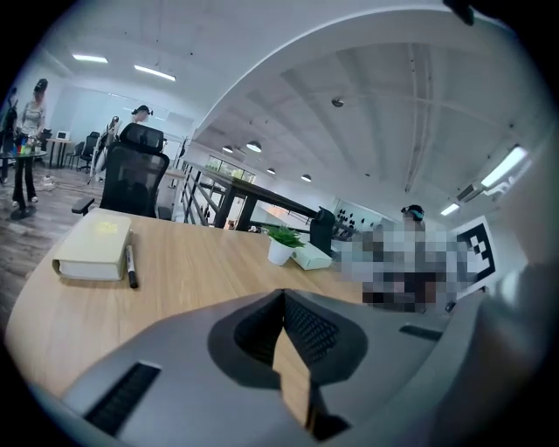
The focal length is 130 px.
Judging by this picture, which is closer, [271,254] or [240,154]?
[271,254]

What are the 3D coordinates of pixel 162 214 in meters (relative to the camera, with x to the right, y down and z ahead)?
(-0.784, -0.070, 0.709)

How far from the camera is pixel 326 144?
4.182m

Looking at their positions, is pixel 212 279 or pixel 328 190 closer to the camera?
pixel 212 279

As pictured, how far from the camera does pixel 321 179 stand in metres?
6.258

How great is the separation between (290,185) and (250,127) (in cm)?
358.9

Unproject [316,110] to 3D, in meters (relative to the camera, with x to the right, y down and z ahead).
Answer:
(0.997, -3.054, 2.779)

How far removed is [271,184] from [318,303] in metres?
7.870

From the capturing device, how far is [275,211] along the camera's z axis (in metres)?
6.642

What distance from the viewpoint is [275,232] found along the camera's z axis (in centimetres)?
49.4

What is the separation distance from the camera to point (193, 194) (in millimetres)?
1566

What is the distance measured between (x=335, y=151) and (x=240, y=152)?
4.764 metres

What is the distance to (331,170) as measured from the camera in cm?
583.7

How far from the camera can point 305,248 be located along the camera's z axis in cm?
67.3

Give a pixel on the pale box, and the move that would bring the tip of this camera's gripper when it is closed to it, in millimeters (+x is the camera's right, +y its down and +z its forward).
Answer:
(318,258), offset (179, 109, 491)

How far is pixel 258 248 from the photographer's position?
1.955 feet

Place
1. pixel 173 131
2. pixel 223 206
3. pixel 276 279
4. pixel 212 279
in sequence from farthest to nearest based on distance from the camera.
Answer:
1. pixel 173 131
2. pixel 223 206
3. pixel 276 279
4. pixel 212 279

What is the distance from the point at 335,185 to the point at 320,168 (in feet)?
3.909

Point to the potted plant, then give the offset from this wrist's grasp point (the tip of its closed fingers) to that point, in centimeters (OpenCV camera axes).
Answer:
(281, 244), offset (0.2, 2.1, 39.4)
